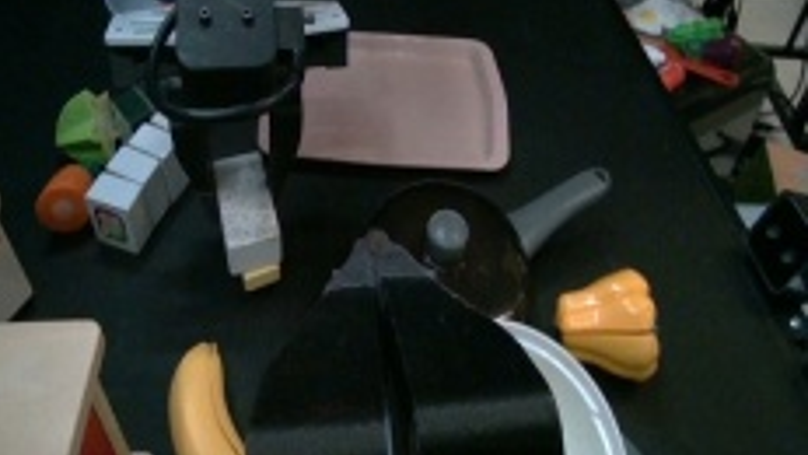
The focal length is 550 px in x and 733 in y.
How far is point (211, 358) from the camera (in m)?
0.327
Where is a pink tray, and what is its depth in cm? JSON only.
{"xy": [400, 99], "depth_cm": 50.2}
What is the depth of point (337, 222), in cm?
42.3
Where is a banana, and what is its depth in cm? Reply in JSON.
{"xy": [201, 418], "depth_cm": 30.2}
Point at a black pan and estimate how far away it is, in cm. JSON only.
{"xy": [463, 257], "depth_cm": 35.3}
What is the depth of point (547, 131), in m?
0.484
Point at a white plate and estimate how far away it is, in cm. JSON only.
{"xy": [596, 449], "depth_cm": 27.5}
